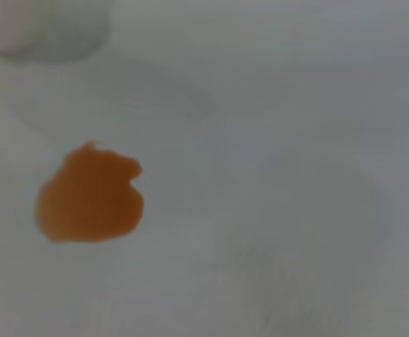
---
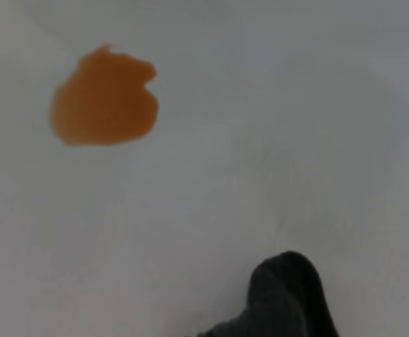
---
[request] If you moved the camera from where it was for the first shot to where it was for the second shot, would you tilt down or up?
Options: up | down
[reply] down
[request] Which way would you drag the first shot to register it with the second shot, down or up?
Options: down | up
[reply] up
